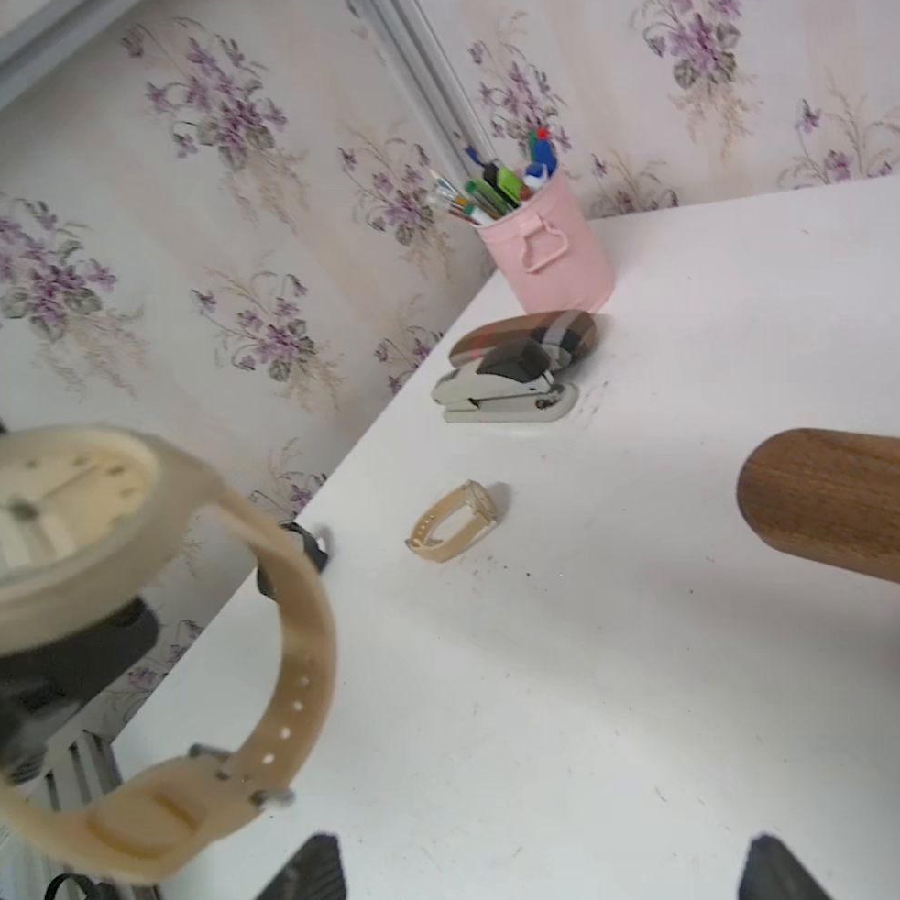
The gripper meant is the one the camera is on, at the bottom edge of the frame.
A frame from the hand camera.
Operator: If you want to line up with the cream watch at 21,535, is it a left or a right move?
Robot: left
